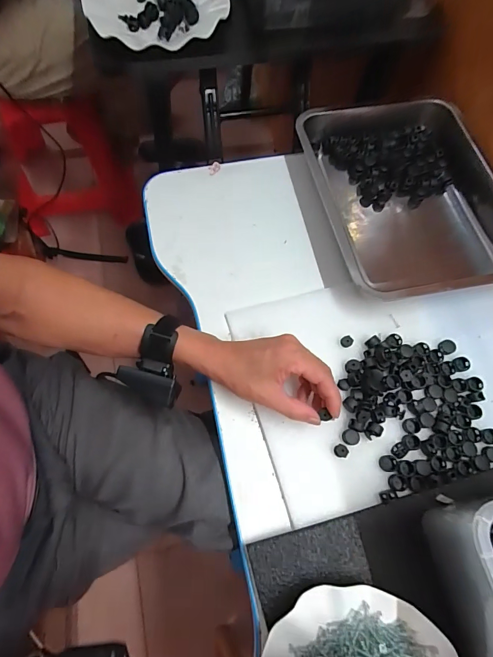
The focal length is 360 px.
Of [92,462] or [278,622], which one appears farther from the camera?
[92,462]

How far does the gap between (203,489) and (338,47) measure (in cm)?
61.8

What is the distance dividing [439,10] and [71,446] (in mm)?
749

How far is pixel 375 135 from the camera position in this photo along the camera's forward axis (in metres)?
0.574

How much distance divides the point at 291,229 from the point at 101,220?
925mm

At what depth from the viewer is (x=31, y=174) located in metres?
1.339

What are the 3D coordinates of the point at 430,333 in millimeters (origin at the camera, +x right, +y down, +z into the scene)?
(220, 6, 465)

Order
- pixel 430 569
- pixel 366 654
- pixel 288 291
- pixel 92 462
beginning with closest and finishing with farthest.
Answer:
pixel 366 654 < pixel 430 569 < pixel 92 462 < pixel 288 291

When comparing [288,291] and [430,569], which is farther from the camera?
[288,291]

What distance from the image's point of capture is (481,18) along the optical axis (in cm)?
53.5

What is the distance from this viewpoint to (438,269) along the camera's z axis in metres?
0.528

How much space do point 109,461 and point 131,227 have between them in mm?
976

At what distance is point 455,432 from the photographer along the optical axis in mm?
428

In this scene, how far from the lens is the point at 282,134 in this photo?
3.996ft

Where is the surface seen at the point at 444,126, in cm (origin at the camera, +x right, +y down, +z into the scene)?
(29.4, -30.5, 58.2)

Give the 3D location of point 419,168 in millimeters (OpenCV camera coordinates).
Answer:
(245, -230, 552)

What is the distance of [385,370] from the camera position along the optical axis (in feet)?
1.426

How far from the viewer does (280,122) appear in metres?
1.176

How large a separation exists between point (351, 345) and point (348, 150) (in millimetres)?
305

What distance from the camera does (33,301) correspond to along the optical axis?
0.353 meters

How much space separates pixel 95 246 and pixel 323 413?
1.077m

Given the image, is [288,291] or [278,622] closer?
[278,622]

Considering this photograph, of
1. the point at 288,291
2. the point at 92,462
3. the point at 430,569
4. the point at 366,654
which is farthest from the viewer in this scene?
the point at 288,291
